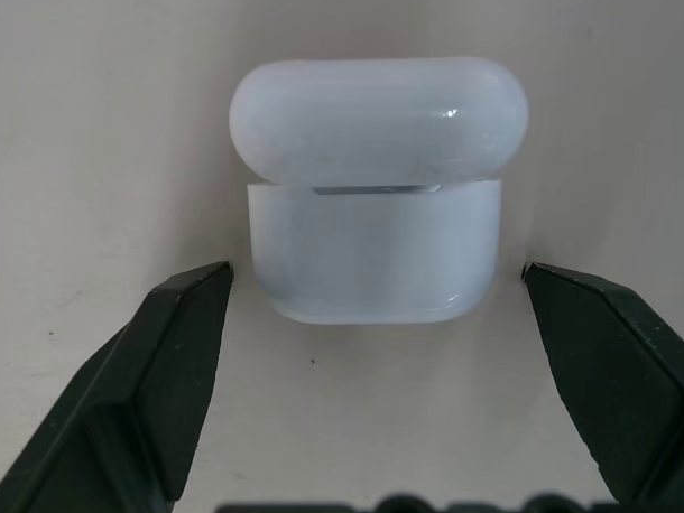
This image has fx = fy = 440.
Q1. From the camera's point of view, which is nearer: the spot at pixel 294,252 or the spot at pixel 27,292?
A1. spot at pixel 294,252

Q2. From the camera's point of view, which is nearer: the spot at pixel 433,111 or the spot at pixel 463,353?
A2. spot at pixel 433,111

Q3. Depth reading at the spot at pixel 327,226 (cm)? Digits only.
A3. 7.9

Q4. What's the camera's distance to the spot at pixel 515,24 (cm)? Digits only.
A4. 9.1

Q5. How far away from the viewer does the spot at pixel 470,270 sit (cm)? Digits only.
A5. 8.2

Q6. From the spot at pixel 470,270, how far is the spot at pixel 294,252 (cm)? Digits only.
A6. 3.3

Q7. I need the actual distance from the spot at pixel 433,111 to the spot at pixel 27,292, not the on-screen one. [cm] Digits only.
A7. 10.2

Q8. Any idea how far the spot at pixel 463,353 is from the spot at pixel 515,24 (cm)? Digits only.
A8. 7.3

